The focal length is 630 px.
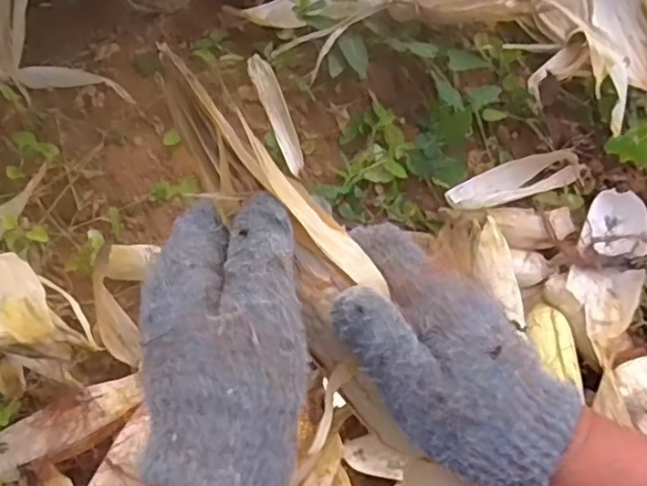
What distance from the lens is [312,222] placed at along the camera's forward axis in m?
0.283

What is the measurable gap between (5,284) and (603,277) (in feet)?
2.220

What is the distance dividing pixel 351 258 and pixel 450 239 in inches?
18.59

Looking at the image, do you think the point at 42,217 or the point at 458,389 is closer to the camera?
the point at 458,389

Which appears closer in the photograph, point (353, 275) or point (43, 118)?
point (353, 275)

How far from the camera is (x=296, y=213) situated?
27.8 centimetres

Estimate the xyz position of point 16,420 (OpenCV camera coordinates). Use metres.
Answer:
(-0.320, 0.185, 0.642)

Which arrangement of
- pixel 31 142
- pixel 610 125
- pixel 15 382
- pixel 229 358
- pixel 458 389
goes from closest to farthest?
pixel 229 358 → pixel 458 389 → pixel 15 382 → pixel 31 142 → pixel 610 125

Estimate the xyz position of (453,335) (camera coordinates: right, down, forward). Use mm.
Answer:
(58, 42, 286)

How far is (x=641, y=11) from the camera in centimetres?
92.5

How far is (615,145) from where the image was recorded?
792mm

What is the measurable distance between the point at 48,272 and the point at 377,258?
1.754 ft

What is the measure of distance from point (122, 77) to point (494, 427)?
78.4 centimetres

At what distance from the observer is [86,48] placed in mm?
964

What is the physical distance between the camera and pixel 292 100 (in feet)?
2.771

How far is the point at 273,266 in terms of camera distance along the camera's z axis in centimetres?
26.1

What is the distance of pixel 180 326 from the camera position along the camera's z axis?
0.808 ft

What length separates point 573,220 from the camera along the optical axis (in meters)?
0.819

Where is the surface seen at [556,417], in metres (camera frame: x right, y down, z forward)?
(0.103, 0.077, 0.282)

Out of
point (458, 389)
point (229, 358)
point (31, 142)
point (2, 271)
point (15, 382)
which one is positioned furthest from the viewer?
point (31, 142)

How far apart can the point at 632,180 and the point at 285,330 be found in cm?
76.1

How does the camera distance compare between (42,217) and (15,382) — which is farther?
(42,217)

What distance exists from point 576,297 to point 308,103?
0.419 metres
